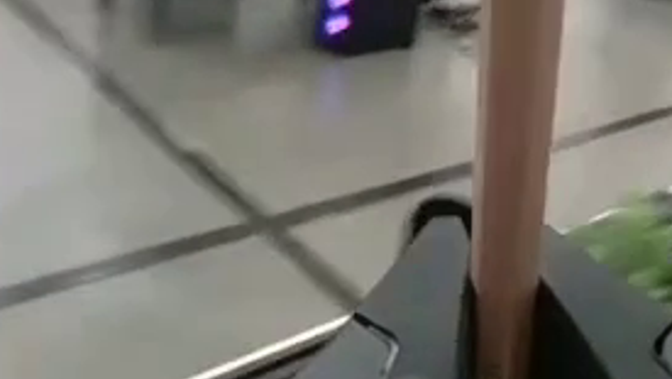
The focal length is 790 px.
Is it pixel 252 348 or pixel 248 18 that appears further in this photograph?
pixel 248 18

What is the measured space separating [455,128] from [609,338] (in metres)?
2.981

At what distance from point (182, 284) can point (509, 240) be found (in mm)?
2000

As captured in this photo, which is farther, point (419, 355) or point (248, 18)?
point (248, 18)

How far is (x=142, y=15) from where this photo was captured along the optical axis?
3730mm

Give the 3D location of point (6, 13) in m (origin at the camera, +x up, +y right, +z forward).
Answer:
(0.767, -1.410, 3.556)

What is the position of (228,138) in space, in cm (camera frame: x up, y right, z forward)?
(17.9, -35.6, 275.5)

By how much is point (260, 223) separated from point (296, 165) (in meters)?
0.372

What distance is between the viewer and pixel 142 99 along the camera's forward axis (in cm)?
293.8

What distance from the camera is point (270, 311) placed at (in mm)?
1968

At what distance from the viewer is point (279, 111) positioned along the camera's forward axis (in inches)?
117.29

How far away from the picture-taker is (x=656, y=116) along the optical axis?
10.899 feet

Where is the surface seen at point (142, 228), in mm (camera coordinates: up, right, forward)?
(-100, -510, 2229)

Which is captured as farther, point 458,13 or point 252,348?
point 458,13

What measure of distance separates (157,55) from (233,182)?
1.083 meters

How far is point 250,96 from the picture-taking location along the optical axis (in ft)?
10.043

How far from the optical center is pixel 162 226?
224.9cm

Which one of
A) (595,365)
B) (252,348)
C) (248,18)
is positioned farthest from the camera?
(248,18)

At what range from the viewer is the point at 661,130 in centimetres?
317.3

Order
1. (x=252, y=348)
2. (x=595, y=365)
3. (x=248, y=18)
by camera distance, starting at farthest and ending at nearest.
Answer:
(x=248, y=18) → (x=252, y=348) → (x=595, y=365)

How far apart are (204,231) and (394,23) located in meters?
1.709

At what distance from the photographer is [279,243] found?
2.232 meters

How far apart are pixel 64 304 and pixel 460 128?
1.615m
